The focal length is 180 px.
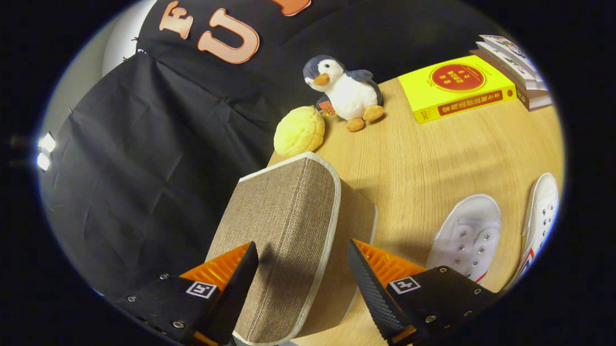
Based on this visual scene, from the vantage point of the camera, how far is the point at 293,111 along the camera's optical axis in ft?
1.876

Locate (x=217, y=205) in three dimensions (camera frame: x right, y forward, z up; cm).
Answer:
(-53.2, 96.4, -22.4)

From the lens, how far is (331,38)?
49.8cm

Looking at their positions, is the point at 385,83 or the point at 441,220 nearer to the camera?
the point at 441,220

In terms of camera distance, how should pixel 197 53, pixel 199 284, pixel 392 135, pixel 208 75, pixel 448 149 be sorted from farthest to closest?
pixel 208 75 → pixel 197 53 → pixel 392 135 → pixel 448 149 → pixel 199 284

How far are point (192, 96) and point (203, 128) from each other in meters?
0.273

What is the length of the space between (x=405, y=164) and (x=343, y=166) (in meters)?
0.155

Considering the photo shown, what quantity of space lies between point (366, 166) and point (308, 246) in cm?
26.0

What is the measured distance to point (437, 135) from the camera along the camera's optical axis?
276 millimetres

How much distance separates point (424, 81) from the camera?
315 millimetres

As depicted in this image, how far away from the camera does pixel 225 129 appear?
1050 millimetres

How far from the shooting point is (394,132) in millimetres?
359

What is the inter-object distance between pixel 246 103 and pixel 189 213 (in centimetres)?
83.8

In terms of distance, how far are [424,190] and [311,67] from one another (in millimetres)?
416

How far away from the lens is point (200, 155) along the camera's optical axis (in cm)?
95.5

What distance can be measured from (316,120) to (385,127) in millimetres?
216

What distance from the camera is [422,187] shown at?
25.2 centimetres

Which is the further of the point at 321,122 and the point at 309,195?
the point at 321,122

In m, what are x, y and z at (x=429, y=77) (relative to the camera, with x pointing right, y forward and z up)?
(0.300, 0.305, 0.263)

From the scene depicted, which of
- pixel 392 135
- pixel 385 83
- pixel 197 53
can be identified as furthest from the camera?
pixel 197 53

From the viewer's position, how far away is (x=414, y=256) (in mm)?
198

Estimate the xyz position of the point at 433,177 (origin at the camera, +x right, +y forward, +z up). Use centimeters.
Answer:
(20.5, 24.6, -1.0)
